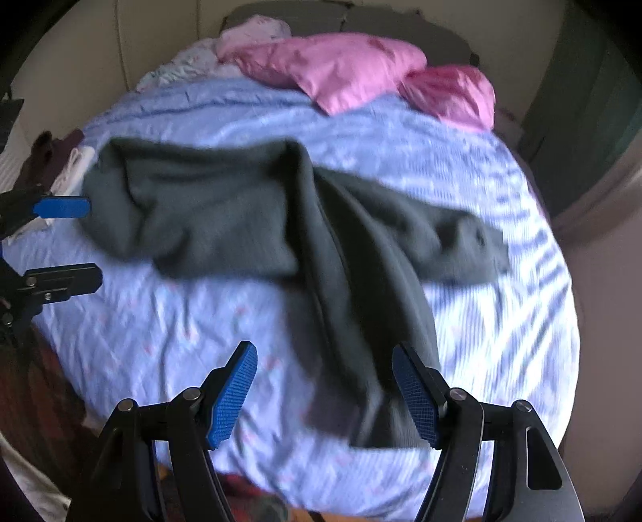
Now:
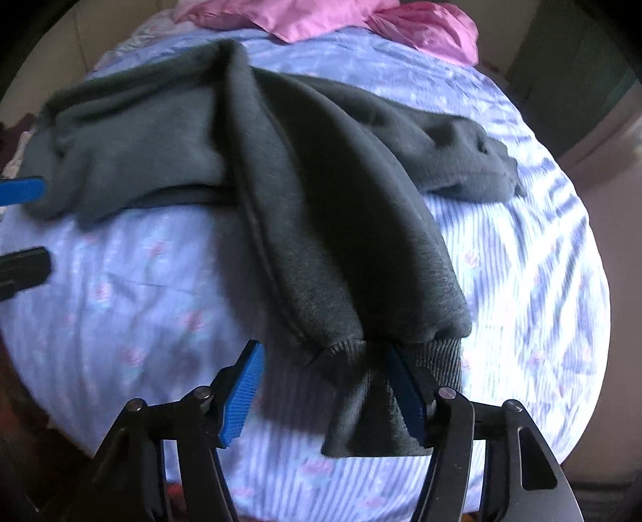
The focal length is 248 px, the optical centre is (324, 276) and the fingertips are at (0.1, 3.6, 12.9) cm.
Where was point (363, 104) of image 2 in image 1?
[392, 210]
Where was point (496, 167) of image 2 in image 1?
[488, 257]
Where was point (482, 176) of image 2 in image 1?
[472, 273]
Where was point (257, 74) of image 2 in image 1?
[318, 181]
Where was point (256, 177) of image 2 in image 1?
[322, 280]
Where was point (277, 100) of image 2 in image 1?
[335, 214]
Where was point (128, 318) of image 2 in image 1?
[214, 357]
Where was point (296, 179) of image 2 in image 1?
[346, 283]
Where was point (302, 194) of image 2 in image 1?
[351, 296]
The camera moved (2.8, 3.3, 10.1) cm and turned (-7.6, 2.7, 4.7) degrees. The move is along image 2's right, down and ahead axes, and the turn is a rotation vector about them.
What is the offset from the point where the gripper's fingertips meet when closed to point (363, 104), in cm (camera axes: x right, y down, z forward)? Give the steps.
Match in image 1: (392, 210)
Lens distortion: too large to triangulate
Depth by eye: about 19.0 cm
Right of the camera: about 3.7 cm
Down from the camera: about -16.3 cm
Offset = (right, down, depth) - fingertips = (3.7, -16.3, 19.0) - (0.1, 3.6, 12.9) = (3.6, -19.9, 6.1) cm
Would closing now pinch that exact spot? no
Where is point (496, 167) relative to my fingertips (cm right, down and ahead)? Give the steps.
Match in image 1: (488, 257)
Lens distortion: too large to triangulate
Depth by eye: about 18.9 cm
Right of the camera: about 17.5 cm
Down from the camera: about -11.1 cm
Offset = (right, down, depth) - fingertips = (17.5, -11.1, 18.9) - (0.1, 3.6, 12.9) = (17.4, -14.7, 6.0) cm
Would closing now pinch that exact spot? no
